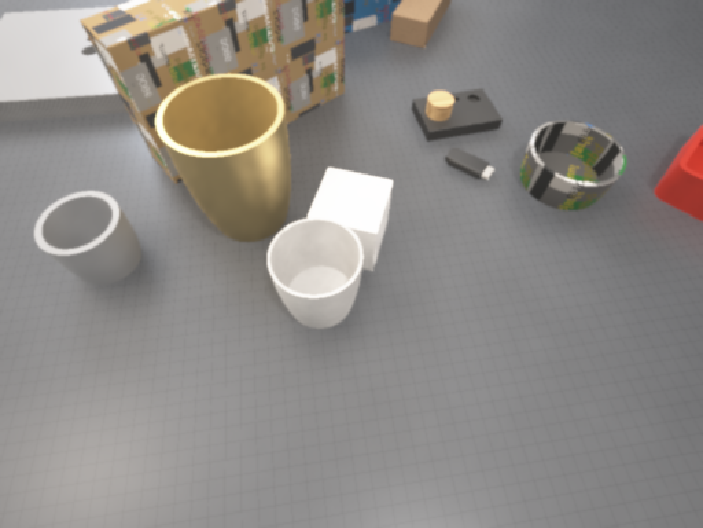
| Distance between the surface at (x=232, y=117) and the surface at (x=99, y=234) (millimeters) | 140 millimetres |
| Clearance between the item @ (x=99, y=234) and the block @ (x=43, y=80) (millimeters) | 150 millimetres |
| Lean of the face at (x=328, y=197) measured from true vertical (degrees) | 90° |
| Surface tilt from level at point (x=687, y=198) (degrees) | 90° |
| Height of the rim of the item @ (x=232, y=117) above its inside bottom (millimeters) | 99 millimetres |
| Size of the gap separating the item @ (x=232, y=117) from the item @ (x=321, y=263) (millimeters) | 32 millimetres |
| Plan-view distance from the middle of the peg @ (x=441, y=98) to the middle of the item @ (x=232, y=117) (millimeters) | 202 millimetres |
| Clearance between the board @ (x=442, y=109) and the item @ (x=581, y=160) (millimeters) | 42 millimetres |
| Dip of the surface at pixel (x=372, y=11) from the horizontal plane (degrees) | 90° |
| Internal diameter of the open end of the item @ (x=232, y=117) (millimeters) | 73 millimetres |
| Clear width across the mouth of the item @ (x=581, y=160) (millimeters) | 70 millimetres |
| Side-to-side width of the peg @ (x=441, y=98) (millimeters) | 24 millimetres |
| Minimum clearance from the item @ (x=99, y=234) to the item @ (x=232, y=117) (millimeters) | 48 millimetres |
